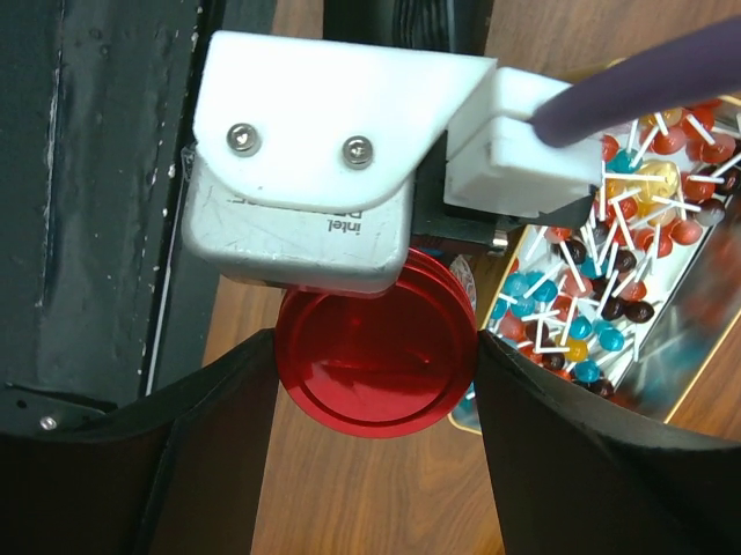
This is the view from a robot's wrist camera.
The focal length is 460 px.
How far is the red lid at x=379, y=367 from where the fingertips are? 1.3 cm
